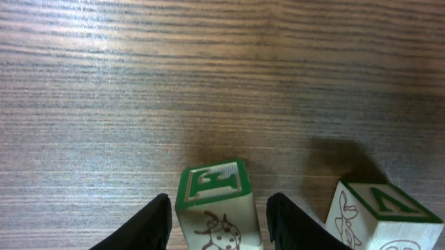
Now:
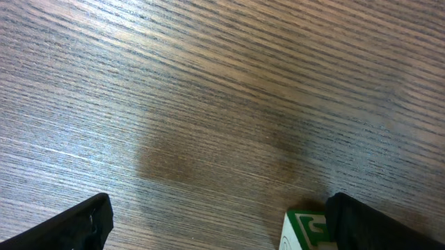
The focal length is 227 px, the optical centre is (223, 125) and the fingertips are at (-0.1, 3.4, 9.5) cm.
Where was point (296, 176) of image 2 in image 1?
[206, 135]
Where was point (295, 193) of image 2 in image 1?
[213, 153]
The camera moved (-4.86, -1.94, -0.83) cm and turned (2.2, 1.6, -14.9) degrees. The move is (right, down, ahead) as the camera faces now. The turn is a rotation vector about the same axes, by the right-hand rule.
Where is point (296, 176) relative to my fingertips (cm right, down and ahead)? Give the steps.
In image 1: (206, 135)
Lens distortion: small
Without the rotation = (206, 135) rotated by (-2.2, -1.6, 14.9) degrees = (196, 138)
Shift in x = 196 - 296 = -100 px
Pixels from centre = 196 - 223 = -27 px
Depth = (focal length × move right - pixels from centre × move ahead) / shift = (227 × (-4.86) - (-27) × (-0.83)) / (-100) = (-1103.22 - 22.41) / (-100) = -1125.63 / (-100) = 11.3 cm
Right of the camera = (x - centre x) × depth / focal length = (296 - 223) × 11.3 / 227 = 3.6 cm
Down from the camera = (y - centre y) × depth / focal length = (176 - 125) × 11.3 / 227 = 2.5 cm
From the fingertips = (right, down, depth) - fingertips = (3.6, 2.5, 11.3) - (-0.1, 3.4, 9.5) = (3.7, -0.9, 1.8) cm
Is that point where the fingertips would close? no
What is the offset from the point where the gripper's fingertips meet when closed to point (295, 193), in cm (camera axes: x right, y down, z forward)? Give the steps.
In image 1: (213, 153)
Lens distortion: small
Without the rotation = (213, 153) rotated by (-2.2, -1.6, 14.9) degrees = (199, 157)
Shift in x = 199 - 295 = -96 px
Pixels from centre = 199 - 223 = -24 px
Depth = (focal length × move right - pixels from centre × move ahead) / shift = (227 × (-4.86) - (-24) × (-0.83)) / (-96) = (-1103.22 - 19.92) / (-96) = -1123.14 / (-96) = 11.7 cm
Right of the camera = (x - centre x) × depth / focal length = (295 - 223) × 11.7 / 227 = 3.7 cm
Down from the camera = (y - centre y) × depth / focal length = (193 - 125) × 11.7 / 227 = 3.5 cm
From the fingertips = (right, down, depth) - fingertips = (3.7, 3.5, 11.7) - (-0.1, 3.4, 9.5) = (3.8, 0.1, 2.2) cm
Is that point where the fingertips would close? no
